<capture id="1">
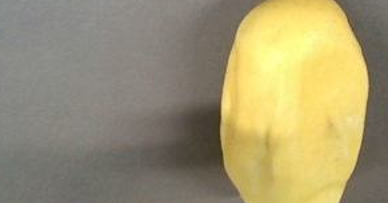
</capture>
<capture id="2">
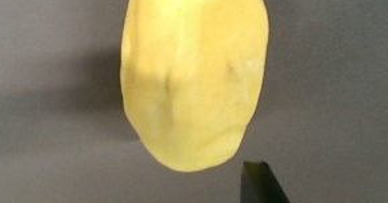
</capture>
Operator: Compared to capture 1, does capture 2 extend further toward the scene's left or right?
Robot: right
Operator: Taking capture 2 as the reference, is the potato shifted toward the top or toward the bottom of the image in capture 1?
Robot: toward the bottom
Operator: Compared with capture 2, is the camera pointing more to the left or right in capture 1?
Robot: left
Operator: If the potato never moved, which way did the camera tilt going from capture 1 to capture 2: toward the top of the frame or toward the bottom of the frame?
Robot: toward the bottom of the frame
